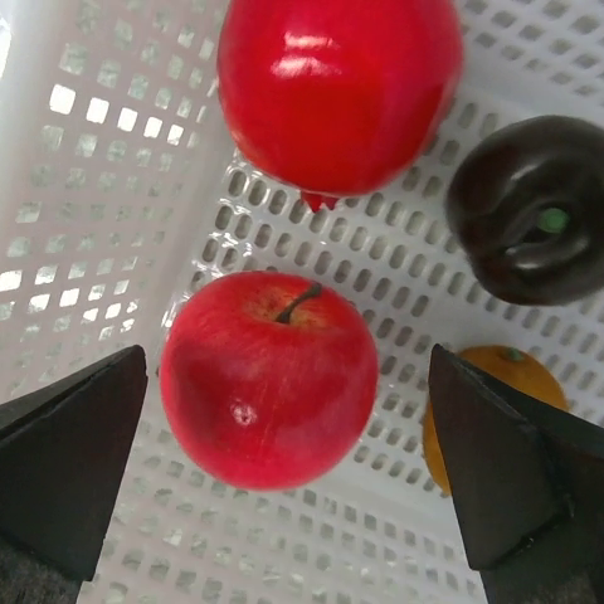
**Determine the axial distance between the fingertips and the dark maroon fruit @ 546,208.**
3.7 centimetres.

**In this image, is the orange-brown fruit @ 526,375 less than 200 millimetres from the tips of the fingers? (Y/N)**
Y.

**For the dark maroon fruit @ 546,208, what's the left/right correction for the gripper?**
Roughly 8.0 centimetres to the right for the dark maroon fruit @ 546,208.

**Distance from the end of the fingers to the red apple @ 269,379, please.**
0.7 centimetres from the fingertips.

